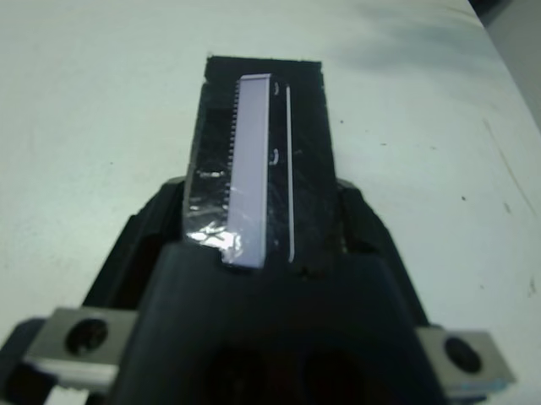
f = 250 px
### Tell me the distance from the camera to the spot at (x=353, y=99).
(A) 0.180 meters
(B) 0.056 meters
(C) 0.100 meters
(A)

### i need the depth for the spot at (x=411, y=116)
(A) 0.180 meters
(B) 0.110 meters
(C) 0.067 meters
(A)

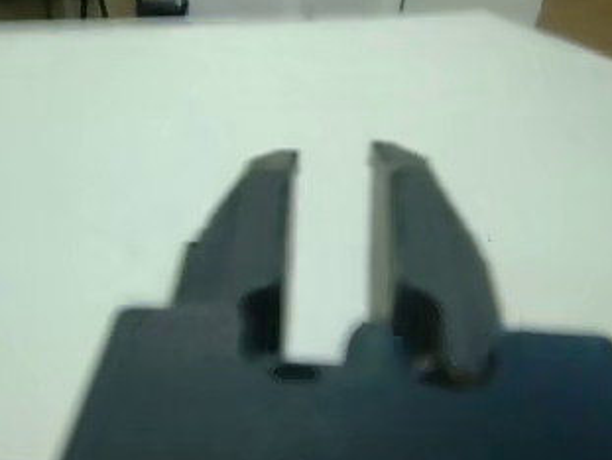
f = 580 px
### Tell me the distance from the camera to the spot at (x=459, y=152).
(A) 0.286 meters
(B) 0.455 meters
(B)

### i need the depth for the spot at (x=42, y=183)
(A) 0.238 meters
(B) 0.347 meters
(B)

